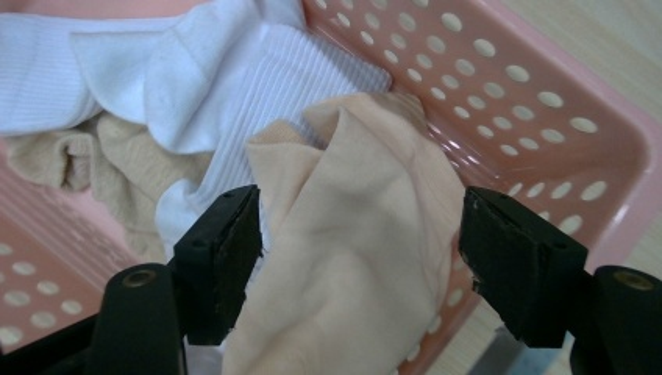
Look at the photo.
Point (550, 338) is how far from point (267, 167)? (in cm) Roughly is fine. Say it as you would aloud.
eleven centimetres
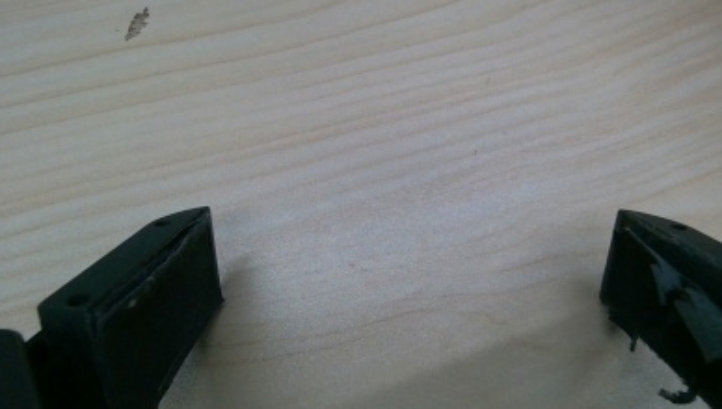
The wooden table at (399, 121) is how far from point (575, 6)? (in cm) Roughly is fine. Say it as you would aloud.
nine centimetres
